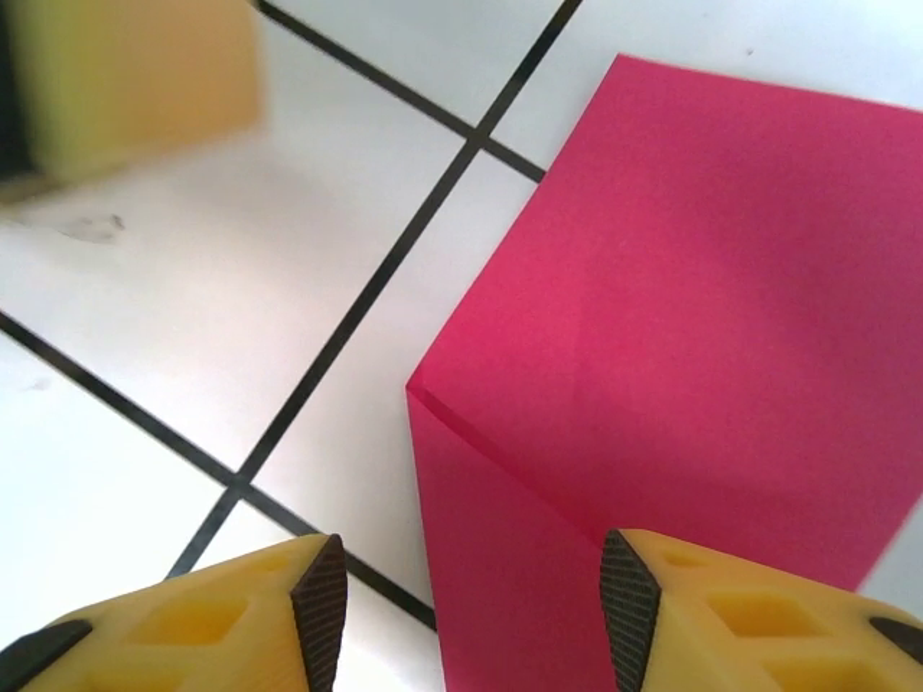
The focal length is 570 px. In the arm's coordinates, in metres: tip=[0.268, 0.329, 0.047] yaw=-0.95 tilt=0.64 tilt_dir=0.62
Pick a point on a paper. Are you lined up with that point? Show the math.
Paper: at (681, 356)
Where the gripper would land if lowered vertically: (472, 533)
Offset right in the image ≈ 0.050 m
Offset up in the image ≈ 0.038 m
Image right, in the arm's axes = (cos(yaw), sin(yaw)) = (cos(-0.95), sin(-0.95)) = (0.582, -0.813)
Image up, in the arm's axes = (-sin(yaw), cos(yaw)) = (0.813, 0.582)
Move = offset right * image right + offset up * image up = 0.050 * (0.582, -0.813) + 0.038 * (0.813, 0.582) = (0.060, -0.019) m
New position = tip + move = (0.268, 0.329) + (0.060, -0.019) = (0.328, 0.310) m
Length of the move = sqrt(0.060^2 + (-0.019)^2) = 0.063 m
Lined up (within 0.02 m)? 0.063 >= 0.02, so no
